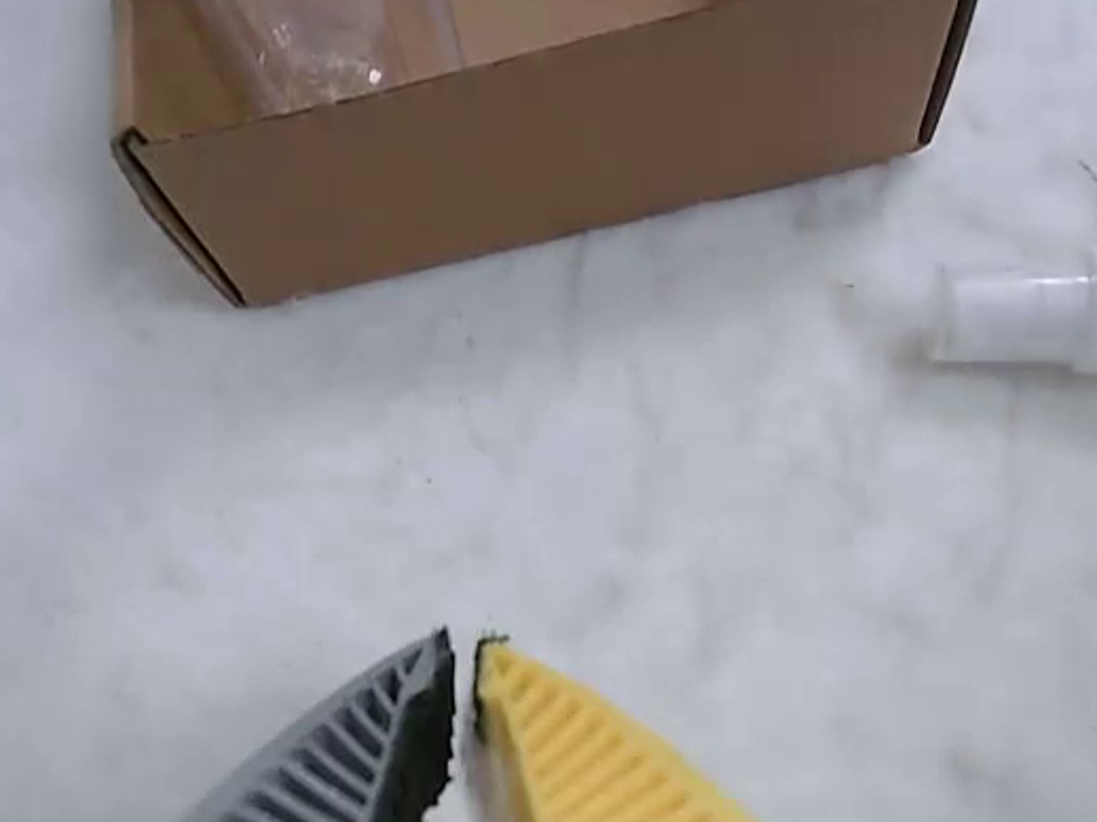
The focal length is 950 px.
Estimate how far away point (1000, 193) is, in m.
0.20
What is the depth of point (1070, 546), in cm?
16.9
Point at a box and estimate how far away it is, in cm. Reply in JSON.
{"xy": [535, 129], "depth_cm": 18.2}
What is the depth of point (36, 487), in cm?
20.8
